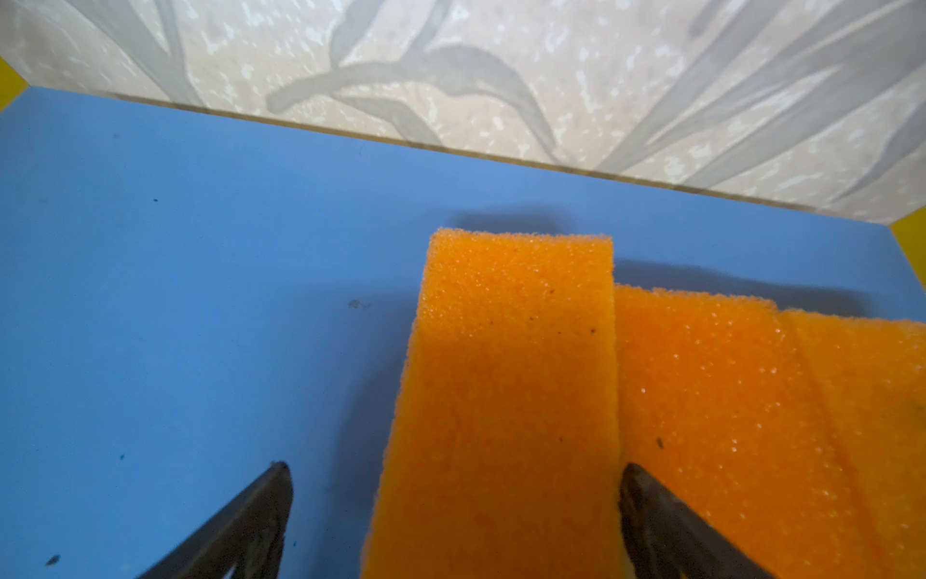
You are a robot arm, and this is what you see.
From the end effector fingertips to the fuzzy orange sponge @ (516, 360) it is 1.4 inches.
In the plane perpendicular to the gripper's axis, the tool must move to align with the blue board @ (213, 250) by 4.4 inches left and 1.5 inches up.
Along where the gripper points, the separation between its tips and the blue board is 3.1 inches.
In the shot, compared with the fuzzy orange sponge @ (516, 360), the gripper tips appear lower.
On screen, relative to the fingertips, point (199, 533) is lower.
